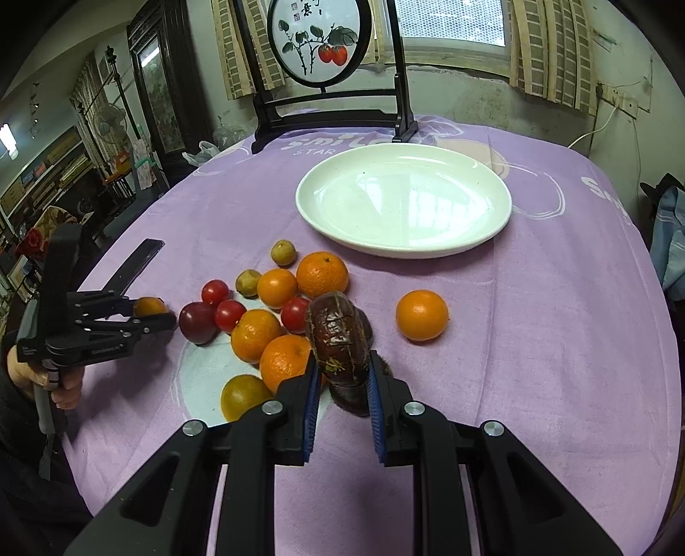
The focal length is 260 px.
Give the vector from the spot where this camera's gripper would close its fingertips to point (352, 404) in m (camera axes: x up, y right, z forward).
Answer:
(-0.035, 0.004, 0.027)

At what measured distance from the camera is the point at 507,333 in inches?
7.11

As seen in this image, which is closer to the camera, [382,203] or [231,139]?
[382,203]

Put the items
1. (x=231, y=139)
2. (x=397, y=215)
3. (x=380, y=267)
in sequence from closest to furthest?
(x=380, y=267) → (x=397, y=215) → (x=231, y=139)

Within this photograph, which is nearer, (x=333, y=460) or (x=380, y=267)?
(x=333, y=460)

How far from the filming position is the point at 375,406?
0.281 ft

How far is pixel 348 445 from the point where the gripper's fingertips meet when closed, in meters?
0.069

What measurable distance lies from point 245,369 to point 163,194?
80.73 inches

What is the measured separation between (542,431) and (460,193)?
28.7cm

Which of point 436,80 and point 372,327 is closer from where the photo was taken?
point 372,327

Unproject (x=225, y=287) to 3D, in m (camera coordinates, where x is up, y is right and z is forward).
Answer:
(0.004, -0.116, 0.241)

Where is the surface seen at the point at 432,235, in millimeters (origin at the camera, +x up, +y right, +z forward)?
(59, 91, 258)

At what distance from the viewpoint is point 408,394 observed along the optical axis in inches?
3.34

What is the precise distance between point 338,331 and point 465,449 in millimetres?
61

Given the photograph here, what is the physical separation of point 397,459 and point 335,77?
57.0 cm

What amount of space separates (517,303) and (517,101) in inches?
39.91

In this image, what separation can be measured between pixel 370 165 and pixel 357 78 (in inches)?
35.23

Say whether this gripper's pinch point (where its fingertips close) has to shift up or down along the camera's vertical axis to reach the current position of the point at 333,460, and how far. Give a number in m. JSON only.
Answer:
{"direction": "down", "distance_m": 0.074}

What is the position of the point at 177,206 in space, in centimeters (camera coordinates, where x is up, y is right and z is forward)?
(16.5, -32.4, 42.1)

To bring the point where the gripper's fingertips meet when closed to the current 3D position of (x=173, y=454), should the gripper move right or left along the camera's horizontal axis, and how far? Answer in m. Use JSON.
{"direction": "left", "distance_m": 0.047}

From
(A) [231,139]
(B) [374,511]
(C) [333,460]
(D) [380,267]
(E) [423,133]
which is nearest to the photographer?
(B) [374,511]

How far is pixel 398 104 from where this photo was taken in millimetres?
393

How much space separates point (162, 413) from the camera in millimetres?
177

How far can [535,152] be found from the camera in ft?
1.159

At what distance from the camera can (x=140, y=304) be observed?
22.1 centimetres

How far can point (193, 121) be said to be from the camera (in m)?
1.174

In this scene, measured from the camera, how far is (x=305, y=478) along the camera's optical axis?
141 millimetres
